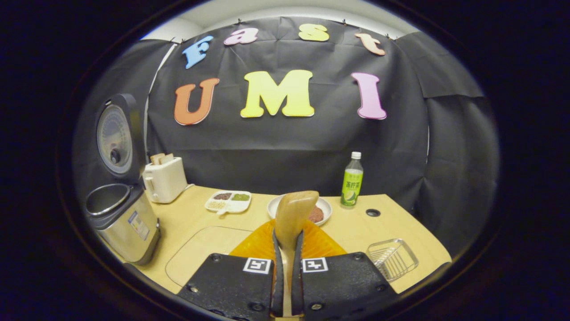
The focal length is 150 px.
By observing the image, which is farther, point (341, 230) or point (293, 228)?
point (341, 230)

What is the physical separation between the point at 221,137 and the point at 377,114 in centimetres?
77.2

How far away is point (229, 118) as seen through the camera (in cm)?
61.1

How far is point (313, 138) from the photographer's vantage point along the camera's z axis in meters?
0.61

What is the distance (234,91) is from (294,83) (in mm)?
292

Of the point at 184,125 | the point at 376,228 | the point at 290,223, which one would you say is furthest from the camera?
the point at 184,125

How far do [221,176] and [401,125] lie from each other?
1.00 meters

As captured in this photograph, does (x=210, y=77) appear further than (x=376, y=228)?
Yes

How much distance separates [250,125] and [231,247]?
0.55 meters

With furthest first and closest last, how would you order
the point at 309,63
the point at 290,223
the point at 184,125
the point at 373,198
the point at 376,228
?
the point at 184,125, the point at 309,63, the point at 373,198, the point at 376,228, the point at 290,223

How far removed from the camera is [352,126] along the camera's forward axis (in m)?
0.58

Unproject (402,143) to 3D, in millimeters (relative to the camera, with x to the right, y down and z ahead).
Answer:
(638, -126, 578)

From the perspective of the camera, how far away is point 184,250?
197 mm

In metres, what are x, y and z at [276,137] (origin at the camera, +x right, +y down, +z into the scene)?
(-0.042, -0.129, 0.624)

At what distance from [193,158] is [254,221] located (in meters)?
0.52

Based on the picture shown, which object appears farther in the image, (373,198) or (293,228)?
(373,198)

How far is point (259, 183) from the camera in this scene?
66.4 cm

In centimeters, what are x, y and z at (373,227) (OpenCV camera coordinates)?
(24.7, 20.2, 30.5)

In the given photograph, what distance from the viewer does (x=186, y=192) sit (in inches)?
19.39

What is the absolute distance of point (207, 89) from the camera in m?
0.57

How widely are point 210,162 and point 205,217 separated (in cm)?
37.3

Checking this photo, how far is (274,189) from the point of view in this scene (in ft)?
2.19

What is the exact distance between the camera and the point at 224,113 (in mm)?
605
